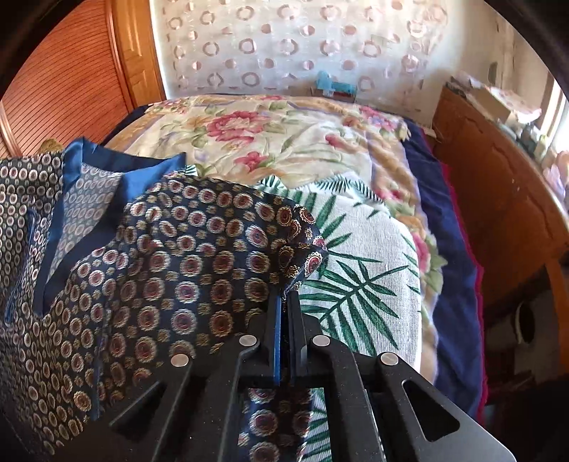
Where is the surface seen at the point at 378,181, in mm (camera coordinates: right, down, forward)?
(286, -196, 620)

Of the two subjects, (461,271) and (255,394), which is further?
(461,271)

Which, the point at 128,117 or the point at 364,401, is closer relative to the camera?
the point at 364,401

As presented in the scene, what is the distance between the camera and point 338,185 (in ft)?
1.92

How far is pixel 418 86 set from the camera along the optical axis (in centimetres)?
111.0

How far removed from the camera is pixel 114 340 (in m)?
0.10

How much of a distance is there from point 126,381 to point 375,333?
15.3 centimetres

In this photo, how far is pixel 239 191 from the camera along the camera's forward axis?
17.4 cm

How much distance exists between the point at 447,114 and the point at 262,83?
142.2cm

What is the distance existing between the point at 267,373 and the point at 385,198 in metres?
0.61

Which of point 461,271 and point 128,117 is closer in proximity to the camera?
point 461,271

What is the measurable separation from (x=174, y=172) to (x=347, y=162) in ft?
1.96

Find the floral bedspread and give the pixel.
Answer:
[285,135]

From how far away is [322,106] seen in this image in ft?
2.93

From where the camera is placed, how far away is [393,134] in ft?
2.62

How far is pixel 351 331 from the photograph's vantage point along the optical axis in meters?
0.12

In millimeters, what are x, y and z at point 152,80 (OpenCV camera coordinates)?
(-1198, -1511, 1350)

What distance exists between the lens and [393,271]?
0.14 meters
